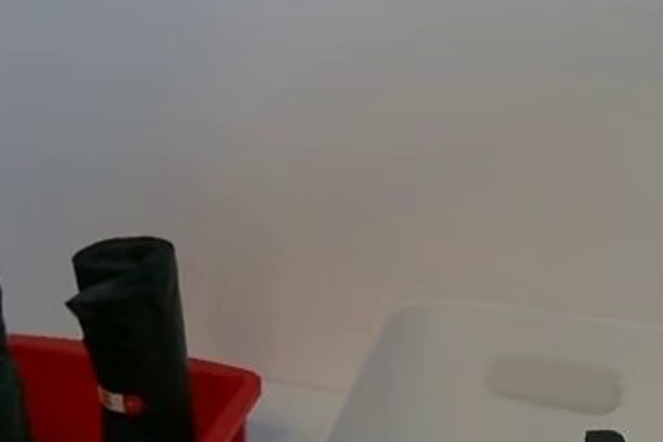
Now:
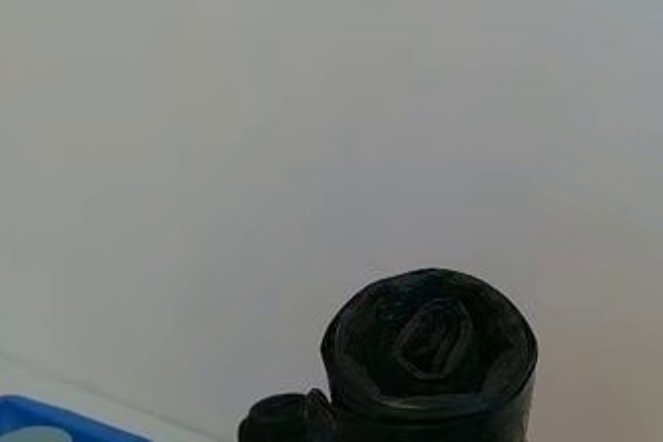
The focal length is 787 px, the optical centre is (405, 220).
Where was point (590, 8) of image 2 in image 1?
out of view
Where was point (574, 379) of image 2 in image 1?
[239, 205]
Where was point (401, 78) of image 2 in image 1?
out of view
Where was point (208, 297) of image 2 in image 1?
out of view
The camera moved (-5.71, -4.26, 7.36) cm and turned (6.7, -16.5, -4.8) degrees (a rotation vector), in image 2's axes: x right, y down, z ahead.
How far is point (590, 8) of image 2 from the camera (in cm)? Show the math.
Match in image 1: out of view, so can't triangulate
Estimated depth ~ 40.7 cm
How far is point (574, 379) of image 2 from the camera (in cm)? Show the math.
Match in image 1: (239, 205)
Lens distortion: small
With the camera's turn undone = (239, 205) rotated by (-6.7, 16.5, 4.8) degrees = (466, 293)
Disparity in x = 466 - 574 = -108 px
Pixels from centre = 466 - 405 = 61 px
Depth = (focal length * move right - pixels from centre * move ahead) / disparity = (787 * (-5.71) - 61 * 7.36) / (-108) = (-4493.77 - 448.96) / (-108) = -4942.73 / (-108) = 45.8 cm
